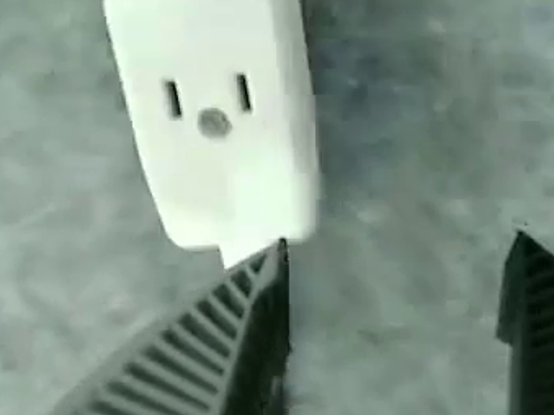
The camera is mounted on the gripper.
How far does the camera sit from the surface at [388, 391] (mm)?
157

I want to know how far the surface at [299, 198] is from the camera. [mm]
135

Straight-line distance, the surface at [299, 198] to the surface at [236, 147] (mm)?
15

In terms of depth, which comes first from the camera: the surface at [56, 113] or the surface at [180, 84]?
surface at [180, 84]

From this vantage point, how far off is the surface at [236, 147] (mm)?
134

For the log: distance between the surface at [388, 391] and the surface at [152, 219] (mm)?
61

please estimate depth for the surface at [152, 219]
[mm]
158

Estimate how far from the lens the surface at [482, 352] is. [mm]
151

